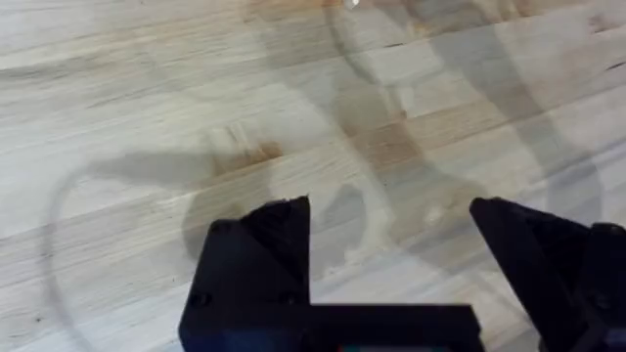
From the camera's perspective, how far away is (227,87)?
0.364m

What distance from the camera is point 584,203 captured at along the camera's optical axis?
0.528 m

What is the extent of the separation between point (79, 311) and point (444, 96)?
457mm

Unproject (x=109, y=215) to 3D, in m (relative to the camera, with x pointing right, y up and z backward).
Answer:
(-0.184, -0.033, -0.325)

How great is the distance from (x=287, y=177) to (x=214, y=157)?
0.254 feet

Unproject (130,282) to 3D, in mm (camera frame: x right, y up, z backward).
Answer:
(-166, -95, -329)

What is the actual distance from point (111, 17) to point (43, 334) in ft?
0.949

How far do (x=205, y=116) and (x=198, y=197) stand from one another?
0.080 metres

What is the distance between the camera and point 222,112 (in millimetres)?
362

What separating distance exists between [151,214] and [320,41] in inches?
10.07

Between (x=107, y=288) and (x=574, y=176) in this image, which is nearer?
(x=107, y=288)

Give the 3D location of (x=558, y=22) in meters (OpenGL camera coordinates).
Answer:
(0.366, 0.232, -0.523)

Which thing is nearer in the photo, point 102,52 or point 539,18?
point 102,52

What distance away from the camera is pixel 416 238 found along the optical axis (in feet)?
1.416

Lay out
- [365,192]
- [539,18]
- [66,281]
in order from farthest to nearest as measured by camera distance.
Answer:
[539,18] > [365,192] > [66,281]

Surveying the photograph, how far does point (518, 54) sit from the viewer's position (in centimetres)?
49.6

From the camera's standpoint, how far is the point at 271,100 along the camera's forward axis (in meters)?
0.379

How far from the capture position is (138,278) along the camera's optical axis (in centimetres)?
33.1

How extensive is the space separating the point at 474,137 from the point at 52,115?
468mm

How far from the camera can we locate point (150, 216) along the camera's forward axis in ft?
1.104

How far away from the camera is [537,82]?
50.5cm

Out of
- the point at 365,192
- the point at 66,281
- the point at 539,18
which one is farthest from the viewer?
the point at 539,18

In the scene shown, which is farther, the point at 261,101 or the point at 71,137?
the point at 261,101
